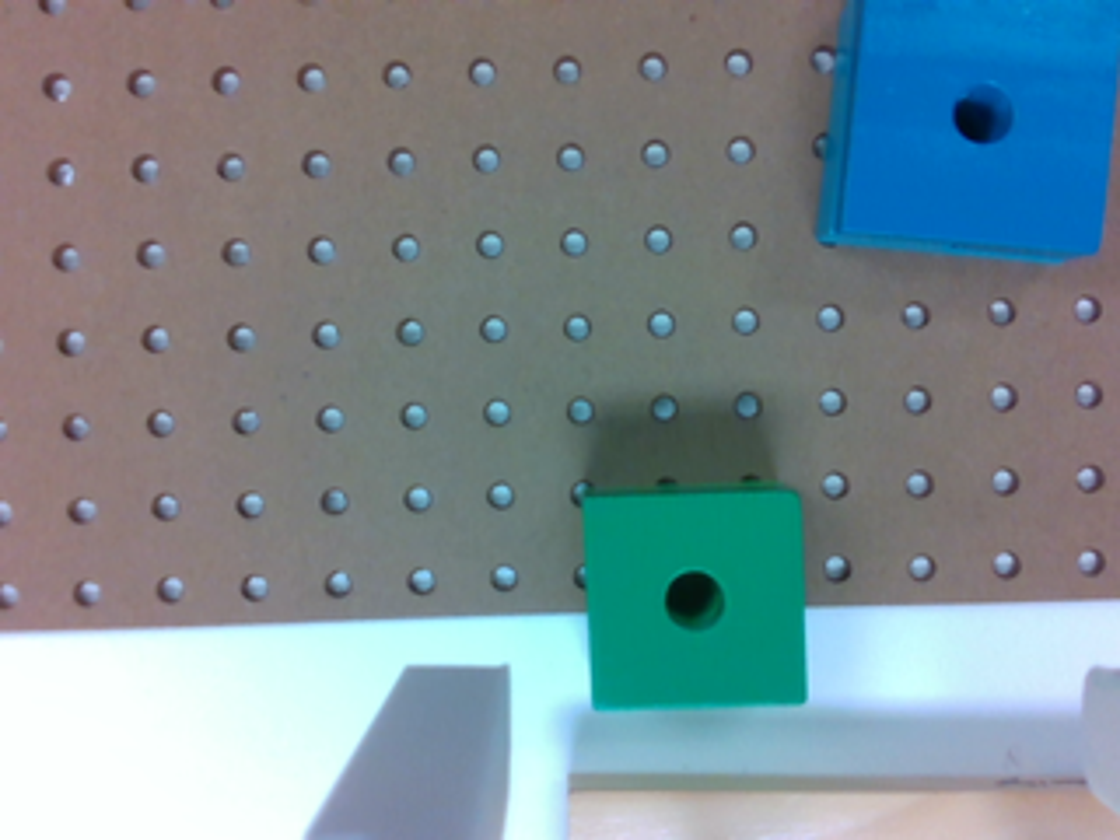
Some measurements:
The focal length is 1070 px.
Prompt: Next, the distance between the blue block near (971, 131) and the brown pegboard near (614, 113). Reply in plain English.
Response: Just about 99 millimetres.

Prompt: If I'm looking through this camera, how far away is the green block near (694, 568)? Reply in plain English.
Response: It's about 288 millimetres away.

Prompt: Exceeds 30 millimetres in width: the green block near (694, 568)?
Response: Yes.

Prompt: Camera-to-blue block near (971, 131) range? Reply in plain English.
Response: 300 millimetres.

